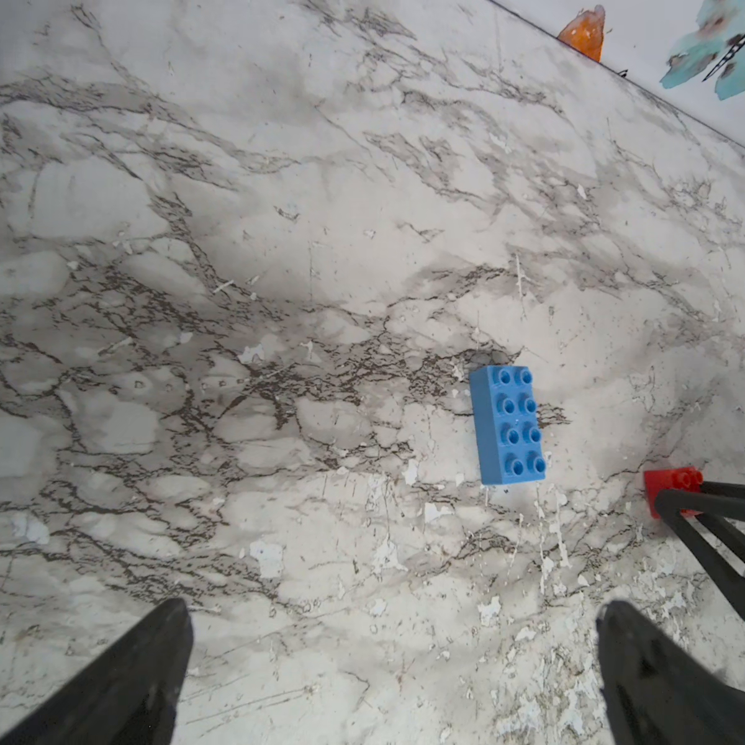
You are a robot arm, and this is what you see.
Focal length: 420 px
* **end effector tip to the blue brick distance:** 6.4 inches
